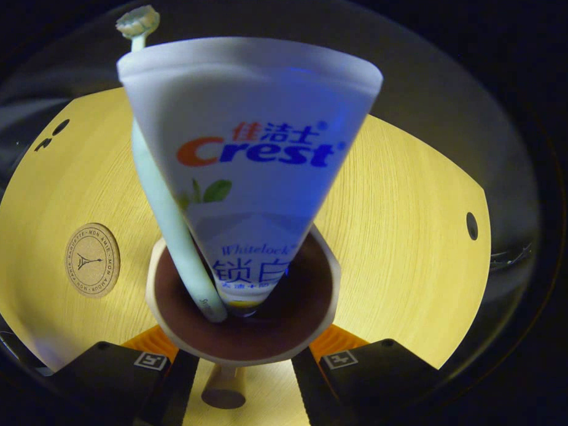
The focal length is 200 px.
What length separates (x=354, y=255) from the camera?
18.1 cm

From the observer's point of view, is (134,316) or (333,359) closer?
(333,359)

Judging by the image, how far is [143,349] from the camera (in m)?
0.056

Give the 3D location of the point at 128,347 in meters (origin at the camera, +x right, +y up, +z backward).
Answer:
(-0.075, -0.080, -0.054)

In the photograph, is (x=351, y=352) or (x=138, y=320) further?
(x=138, y=320)

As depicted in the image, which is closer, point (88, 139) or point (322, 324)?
point (322, 324)

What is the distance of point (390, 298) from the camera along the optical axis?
0.567 ft

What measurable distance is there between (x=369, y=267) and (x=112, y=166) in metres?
0.321

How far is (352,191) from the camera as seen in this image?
20.6 centimetres

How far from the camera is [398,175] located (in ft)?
0.761

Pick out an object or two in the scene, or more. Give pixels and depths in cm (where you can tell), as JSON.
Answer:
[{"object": "white toothpaste tube", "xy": [254, 166]}, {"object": "pale green toothbrush", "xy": [162, 202]}, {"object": "round cork coaster", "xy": [93, 259], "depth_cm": 12.7}, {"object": "tan cup", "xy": [291, 319]}]

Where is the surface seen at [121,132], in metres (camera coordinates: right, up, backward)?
(-0.219, 0.137, -0.185)

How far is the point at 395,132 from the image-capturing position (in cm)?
26.9

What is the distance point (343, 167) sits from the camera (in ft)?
0.711

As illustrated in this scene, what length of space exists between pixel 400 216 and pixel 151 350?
0.867ft

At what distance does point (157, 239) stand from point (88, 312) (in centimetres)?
13.8

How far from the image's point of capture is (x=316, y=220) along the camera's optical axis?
0.187 meters

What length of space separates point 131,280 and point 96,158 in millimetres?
198
